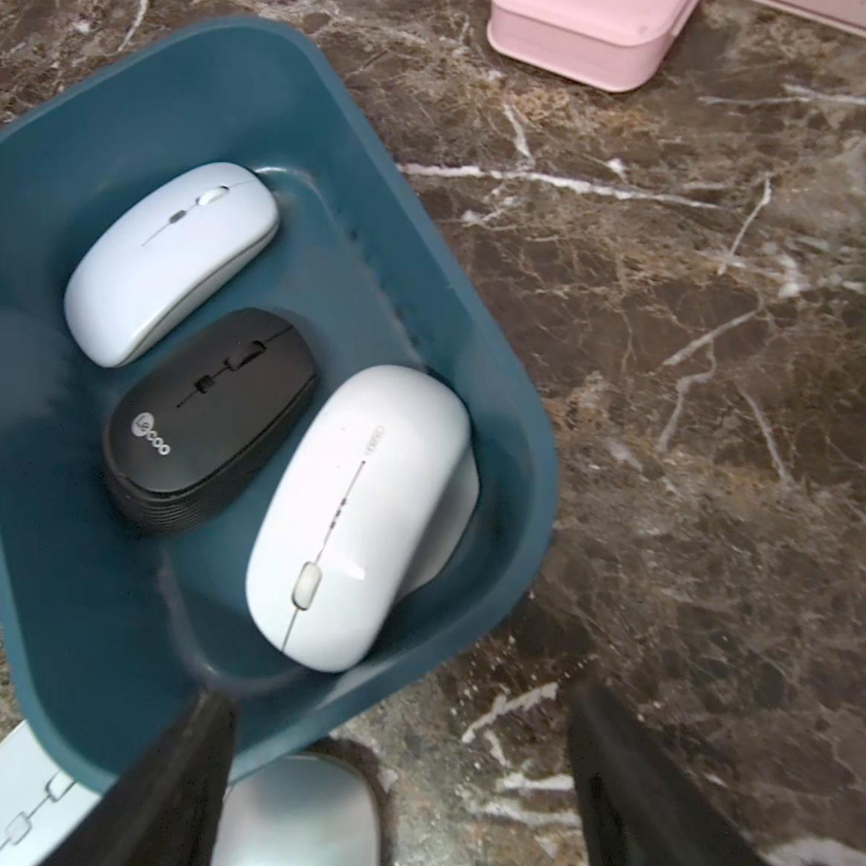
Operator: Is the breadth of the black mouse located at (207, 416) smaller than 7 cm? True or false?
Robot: true
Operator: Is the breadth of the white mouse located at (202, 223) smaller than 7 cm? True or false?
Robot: true
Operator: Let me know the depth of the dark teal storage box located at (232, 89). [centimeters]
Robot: around 22.6 cm
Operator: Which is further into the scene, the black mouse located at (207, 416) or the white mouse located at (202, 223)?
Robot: the white mouse
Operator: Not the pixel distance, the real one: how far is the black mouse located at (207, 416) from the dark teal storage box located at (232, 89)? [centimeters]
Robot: around 14.2 cm
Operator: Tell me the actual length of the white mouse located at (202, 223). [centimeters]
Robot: around 11.0 cm
